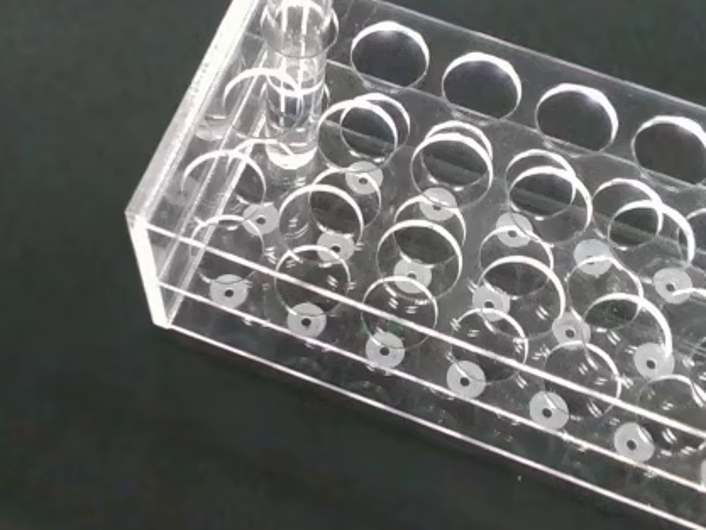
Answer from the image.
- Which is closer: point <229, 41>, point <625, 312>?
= point <229, 41>
